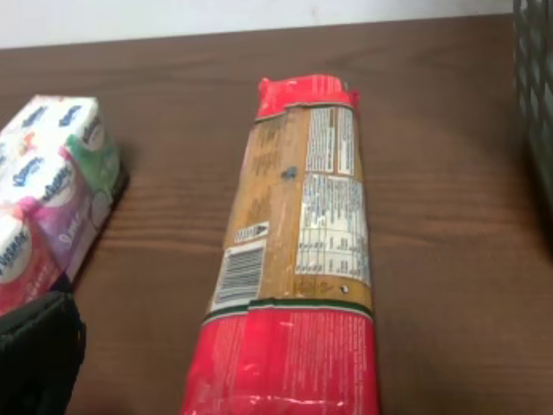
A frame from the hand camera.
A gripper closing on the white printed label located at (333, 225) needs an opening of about 0.04 m.
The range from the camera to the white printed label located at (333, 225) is 0.30 m.
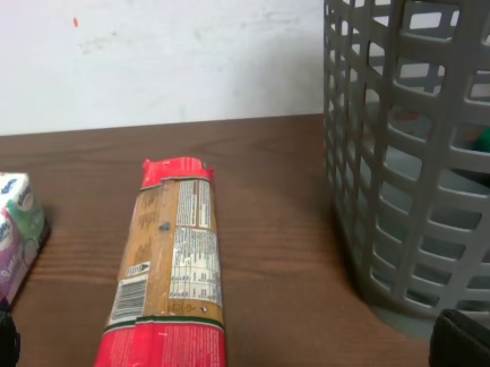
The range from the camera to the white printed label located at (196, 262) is 0.30 m.
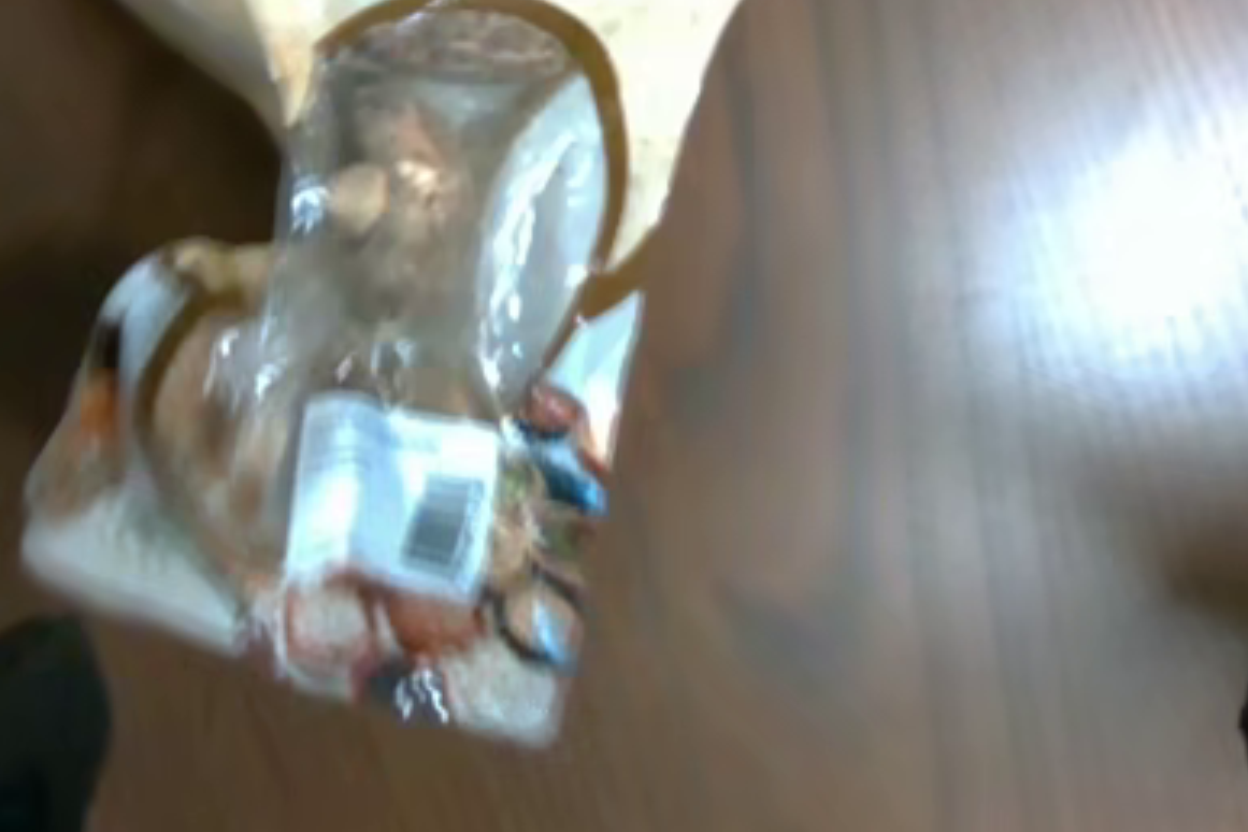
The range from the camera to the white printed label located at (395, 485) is 0.20 m.
